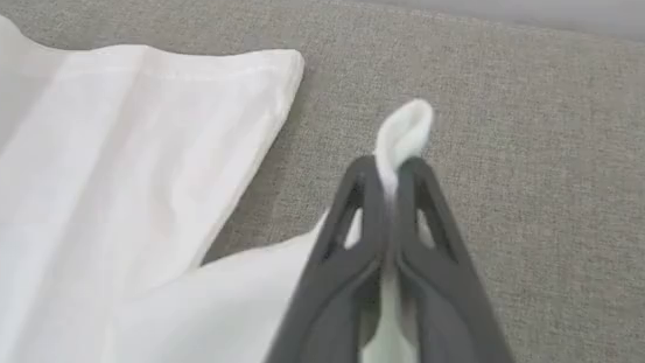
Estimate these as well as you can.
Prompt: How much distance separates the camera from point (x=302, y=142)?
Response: Approximately 27.8 centimetres.

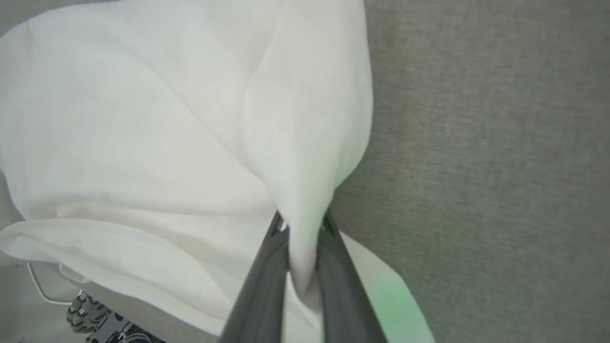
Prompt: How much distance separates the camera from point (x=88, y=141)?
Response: Approximately 17.2 centimetres.

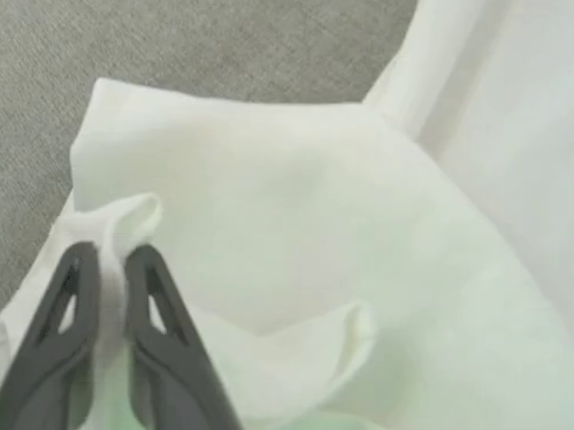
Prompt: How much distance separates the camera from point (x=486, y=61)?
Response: Approximately 20.6 centimetres.

